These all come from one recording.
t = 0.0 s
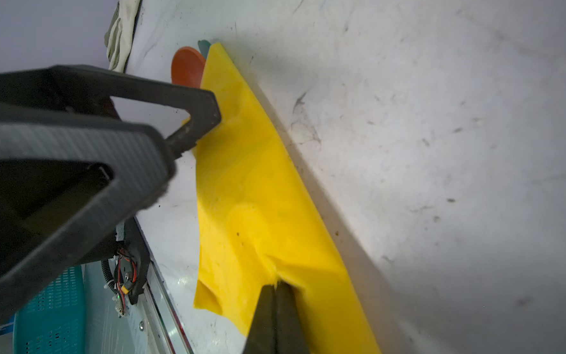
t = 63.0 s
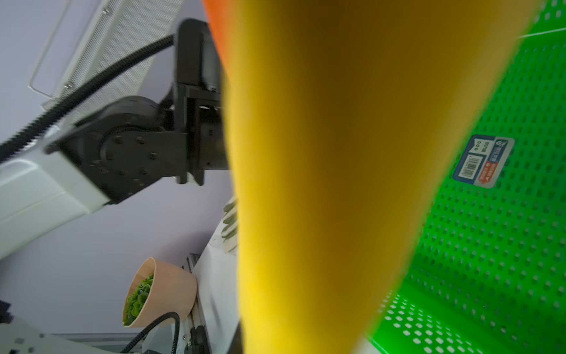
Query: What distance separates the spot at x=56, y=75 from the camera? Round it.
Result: About 36 centimeters
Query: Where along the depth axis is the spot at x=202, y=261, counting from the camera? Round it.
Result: About 58 centimeters
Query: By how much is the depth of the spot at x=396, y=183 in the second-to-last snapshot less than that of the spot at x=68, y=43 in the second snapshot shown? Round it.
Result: 28 centimeters
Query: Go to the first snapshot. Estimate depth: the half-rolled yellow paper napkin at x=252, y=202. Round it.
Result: About 10 centimeters
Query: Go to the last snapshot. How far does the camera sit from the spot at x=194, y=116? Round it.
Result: About 18 centimeters
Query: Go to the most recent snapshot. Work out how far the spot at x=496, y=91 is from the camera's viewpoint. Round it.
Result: About 26 centimeters
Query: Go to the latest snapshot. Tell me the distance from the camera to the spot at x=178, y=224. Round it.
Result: About 58 centimeters
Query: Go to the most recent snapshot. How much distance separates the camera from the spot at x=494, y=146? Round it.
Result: About 24 centimeters
